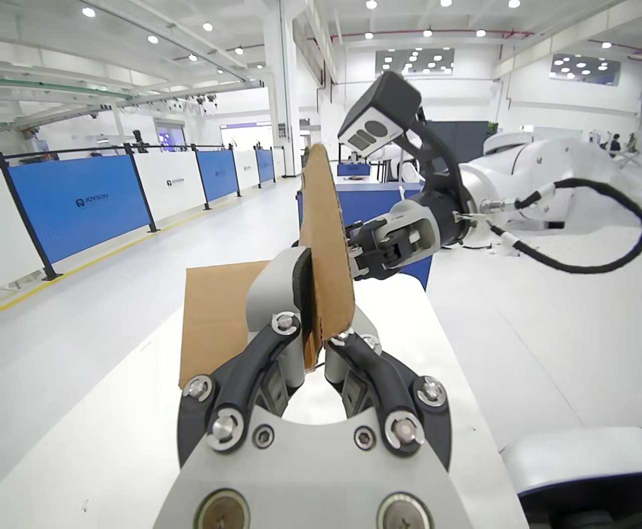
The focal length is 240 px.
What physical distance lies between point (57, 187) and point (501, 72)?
9111 millimetres

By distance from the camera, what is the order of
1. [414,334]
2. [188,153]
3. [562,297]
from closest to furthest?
[414,334]
[562,297]
[188,153]

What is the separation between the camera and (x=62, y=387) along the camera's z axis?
107.7 centimetres

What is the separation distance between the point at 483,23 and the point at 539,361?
792.4 centimetres

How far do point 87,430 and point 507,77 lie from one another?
9.101 meters

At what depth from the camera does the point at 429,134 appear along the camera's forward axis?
189mm

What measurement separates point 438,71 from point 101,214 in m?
8.363

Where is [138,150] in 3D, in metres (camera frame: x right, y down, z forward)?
(-2.433, -1.689, 3.226)

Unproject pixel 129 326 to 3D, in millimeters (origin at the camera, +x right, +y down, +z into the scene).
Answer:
(-1194, 360, 1515)

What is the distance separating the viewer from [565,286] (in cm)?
170.7

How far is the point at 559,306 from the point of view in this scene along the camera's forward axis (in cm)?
151.0

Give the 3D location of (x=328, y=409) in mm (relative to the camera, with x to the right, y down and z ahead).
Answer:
(22, 195, 336)

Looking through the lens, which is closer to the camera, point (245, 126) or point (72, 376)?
point (72, 376)

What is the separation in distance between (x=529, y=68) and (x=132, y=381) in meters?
8.876

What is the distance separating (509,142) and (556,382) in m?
1.389

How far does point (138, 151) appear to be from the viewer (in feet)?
10.907

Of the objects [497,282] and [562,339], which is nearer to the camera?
[562,339]

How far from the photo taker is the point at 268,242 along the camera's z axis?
9.237 feet

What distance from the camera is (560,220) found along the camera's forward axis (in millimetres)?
228

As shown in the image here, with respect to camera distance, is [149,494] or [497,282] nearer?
[149,494]

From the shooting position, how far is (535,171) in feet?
0.673

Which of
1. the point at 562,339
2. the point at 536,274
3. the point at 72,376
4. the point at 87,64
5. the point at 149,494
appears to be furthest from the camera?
the point at 87,64

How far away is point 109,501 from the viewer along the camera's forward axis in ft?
0.763
